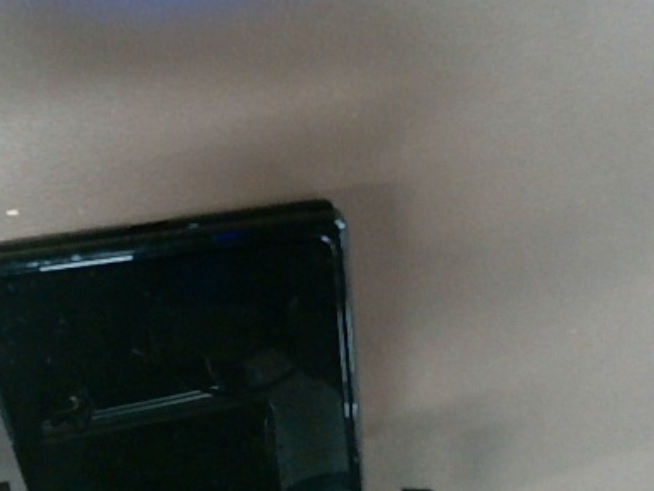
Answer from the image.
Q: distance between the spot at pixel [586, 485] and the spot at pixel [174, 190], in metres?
Around 0.125 m, point to point.
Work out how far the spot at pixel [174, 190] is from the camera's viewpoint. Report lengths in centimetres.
It's roughly 12.0 cm from the lens.
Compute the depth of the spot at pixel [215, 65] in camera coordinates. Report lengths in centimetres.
It's 11.3 cm away.
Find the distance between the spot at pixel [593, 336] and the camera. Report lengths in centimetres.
Close to 14.9 cm.
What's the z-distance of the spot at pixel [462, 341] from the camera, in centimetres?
It's about 14.4 cm away.
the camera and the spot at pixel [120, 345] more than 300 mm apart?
no
